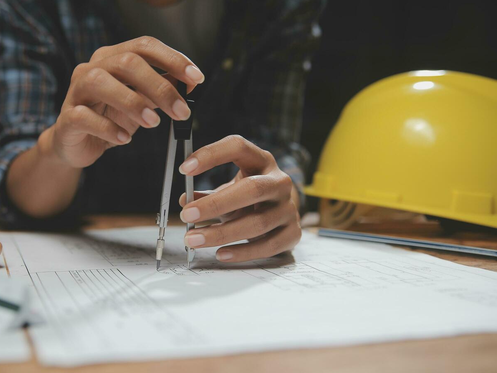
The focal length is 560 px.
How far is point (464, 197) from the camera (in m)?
0.537
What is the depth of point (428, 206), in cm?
55.4
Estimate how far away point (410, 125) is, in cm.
57.5
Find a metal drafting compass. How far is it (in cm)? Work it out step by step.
Pixel: (165, 191)
Opposite edges: (158, 269), (183, 83)
Apparent span = √((183 − 158)² + (269 − 83)²) = 188 px
Physical span ≈ 14.0 cm
Distance = focal length × physical span / apparent span = 560 × 14.0 / 188 = 41.7 cm
